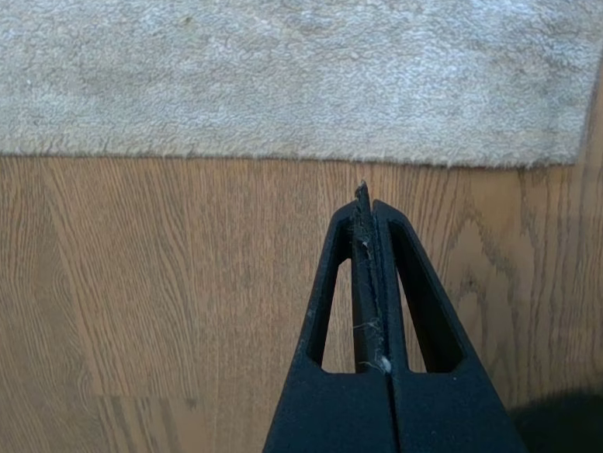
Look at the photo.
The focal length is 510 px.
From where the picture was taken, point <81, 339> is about 554 millimetres away.
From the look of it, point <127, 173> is 475 millimetres from the camera.
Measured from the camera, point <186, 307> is 527 millimetres away.
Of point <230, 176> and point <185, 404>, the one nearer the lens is point <230, 176>.
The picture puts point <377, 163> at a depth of 455 millimetres.
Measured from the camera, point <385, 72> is 410 millimetres away.
